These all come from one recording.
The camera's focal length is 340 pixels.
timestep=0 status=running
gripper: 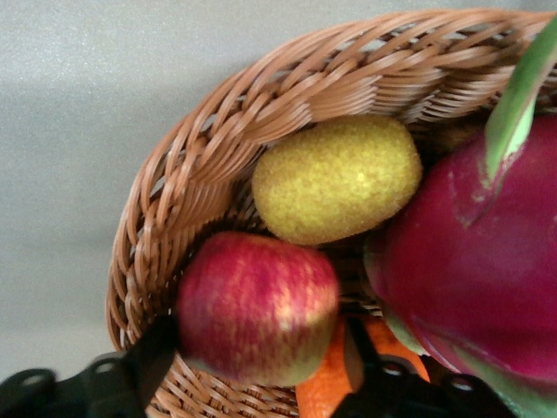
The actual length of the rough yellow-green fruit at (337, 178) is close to 0.06 metres.
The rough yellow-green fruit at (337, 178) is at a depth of 0.11 metres.
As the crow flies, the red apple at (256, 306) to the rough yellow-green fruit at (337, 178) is 0.05 metres.
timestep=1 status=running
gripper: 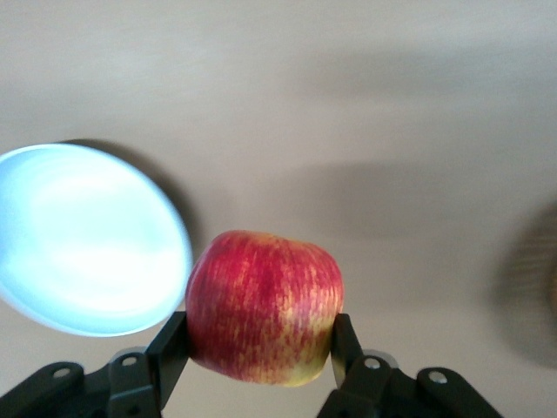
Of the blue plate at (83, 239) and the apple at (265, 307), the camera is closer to the apple.
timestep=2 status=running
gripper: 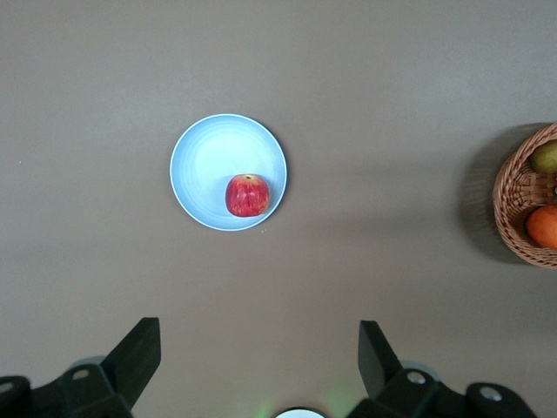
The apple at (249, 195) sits 0.54 metres from the camera.
